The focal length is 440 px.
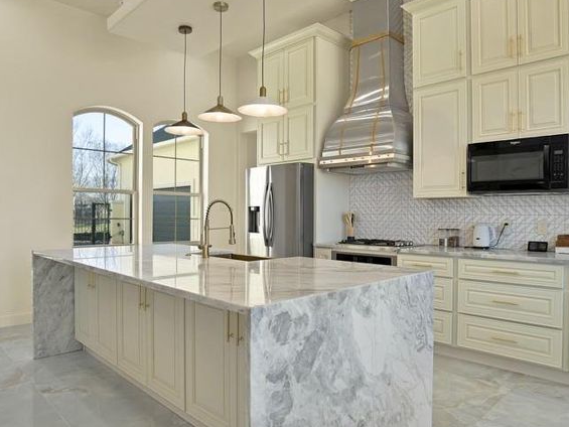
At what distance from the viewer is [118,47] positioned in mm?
5404

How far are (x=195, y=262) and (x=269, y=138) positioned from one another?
9.16 ft

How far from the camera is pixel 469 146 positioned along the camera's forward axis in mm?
3728

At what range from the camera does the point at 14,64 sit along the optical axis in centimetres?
470

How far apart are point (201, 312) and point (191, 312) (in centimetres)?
10

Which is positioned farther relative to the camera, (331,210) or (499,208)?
(331,210)

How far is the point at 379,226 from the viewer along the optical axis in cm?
479

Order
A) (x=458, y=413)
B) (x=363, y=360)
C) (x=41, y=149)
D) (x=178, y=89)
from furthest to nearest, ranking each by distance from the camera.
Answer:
(x=178, y=89), (x=41, y=149), (x=458, y=413), (x=363, y=360)

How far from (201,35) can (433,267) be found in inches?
111

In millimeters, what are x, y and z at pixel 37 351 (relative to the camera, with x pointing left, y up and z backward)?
(1964, -1102, -3589)

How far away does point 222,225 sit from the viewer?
650 cm

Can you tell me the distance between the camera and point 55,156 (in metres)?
4.98

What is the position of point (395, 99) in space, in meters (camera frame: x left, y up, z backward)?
(-1.11, 1.14, -4.41)

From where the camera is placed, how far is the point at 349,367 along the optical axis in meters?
1.86

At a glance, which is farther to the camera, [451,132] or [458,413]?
[451,132]

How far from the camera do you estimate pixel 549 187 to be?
10.8 ft

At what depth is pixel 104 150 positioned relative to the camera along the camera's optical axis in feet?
18.0

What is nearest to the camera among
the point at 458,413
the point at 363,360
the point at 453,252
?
the point at 363,360

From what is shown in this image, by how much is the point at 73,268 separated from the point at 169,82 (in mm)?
3085

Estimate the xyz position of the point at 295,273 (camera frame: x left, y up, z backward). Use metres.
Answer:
(-0.06, -0.30, -2.24)

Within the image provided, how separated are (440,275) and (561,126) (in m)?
1.44

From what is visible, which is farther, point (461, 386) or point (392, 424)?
point (461, 386)

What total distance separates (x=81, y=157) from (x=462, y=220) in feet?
14.1
